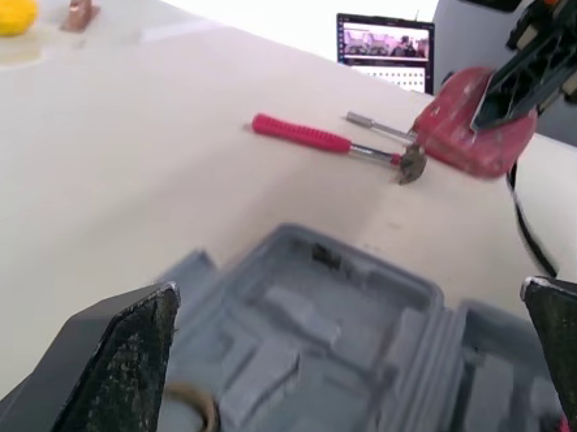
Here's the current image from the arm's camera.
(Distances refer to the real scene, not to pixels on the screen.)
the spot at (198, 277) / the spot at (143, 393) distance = 0.202 m
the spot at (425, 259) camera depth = 0.370 m
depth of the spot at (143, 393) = 0.080 m
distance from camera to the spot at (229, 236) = 0.345 m
